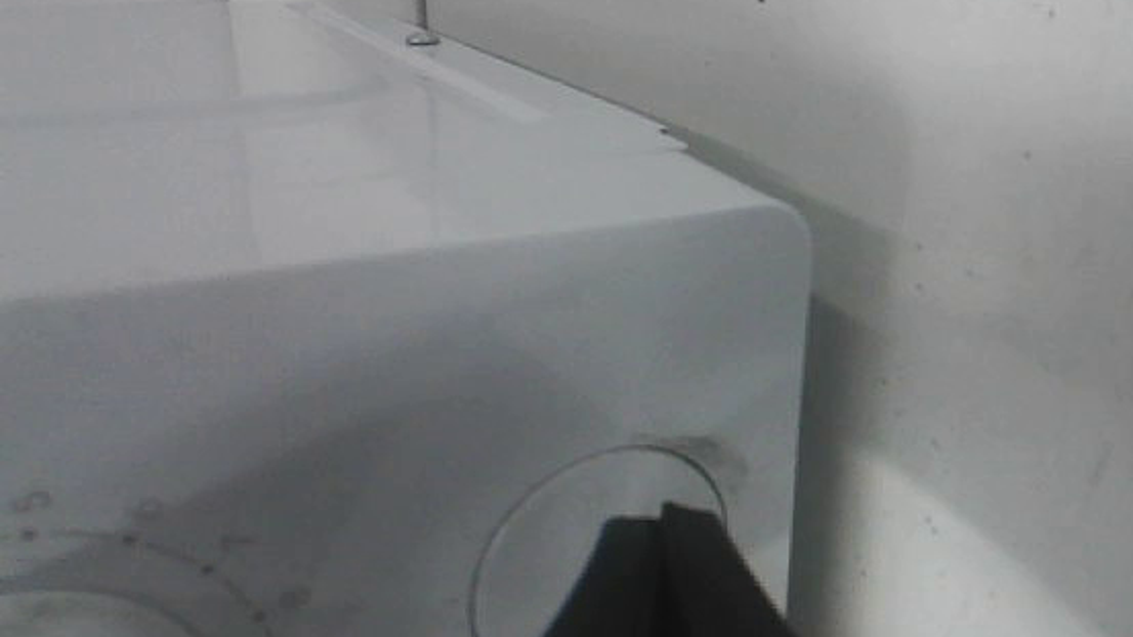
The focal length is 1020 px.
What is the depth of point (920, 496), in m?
0.15
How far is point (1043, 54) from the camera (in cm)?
11.6
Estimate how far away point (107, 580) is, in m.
0.10
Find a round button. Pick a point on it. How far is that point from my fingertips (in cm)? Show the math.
Where the fingertips would meet: pixel (657, 587), depth ≈ 12.0 cm
Round button: pixel (550, 545), depth ≈ 12.8 cm
Ahead = object depth - fingertip depth = 12.8 - 12.0 = 0.8 cm
Right of the fingertips ≈ -1.3 cm
Down from the fingertips ≈ -0.3 cm
Distance = √(ahead² + right² + down²) = √(0.8² + (-1.3)² + (-0.3)²) = 1.6 cm
